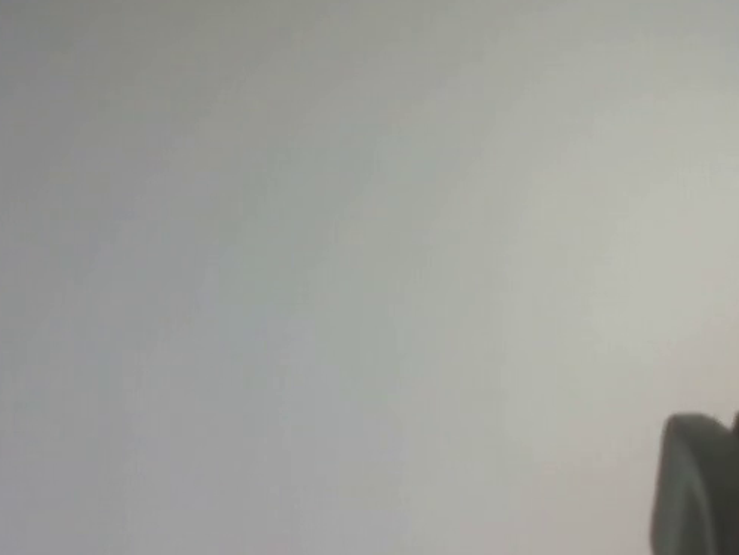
Q: Find the distance between the spot at x=415, y=101 and the camera. Roughly is fine. Tell me briefly.
A: 51 centimetres.
Q: camera to the spot at x=601, y=489 distance pls
Roughly is fine. Tell me briefly.
A: It's about 49 centimetres away.
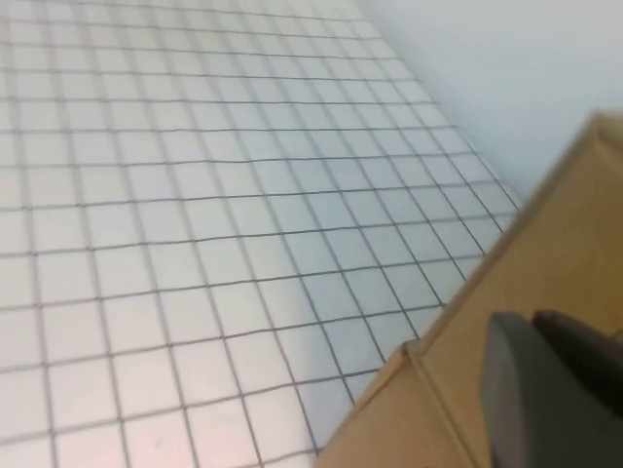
Q: Find the distance between the spot at x=258, y=69 and the camera. Roughly is fine. Tell me briefly.
A: 72 centimetres.
Q: camera to the spot at x=505, y=43 distance pls
Roughly is fine. Tell me briefly.
A: It's about 68 centimetres away.
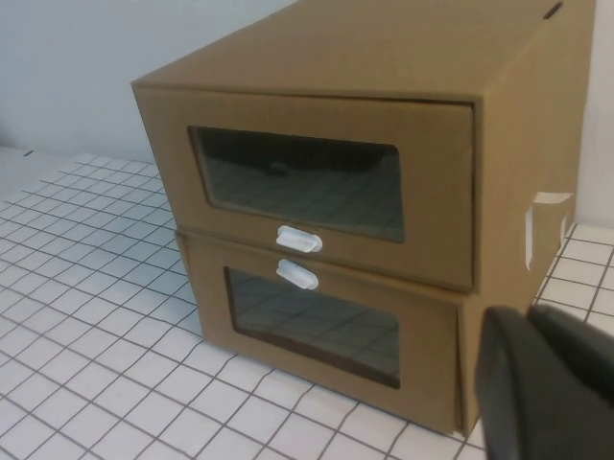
Q: Find the distance between the spot at x=430, y=391 and the camera. Roughly is fine. Tell me briefly.
A: 46 centimetres.
Q: camera to the spot at x=239, y=218 distance pls
Roughly is fine. Tell me briefly.
A: It's about 49 centimetres away.
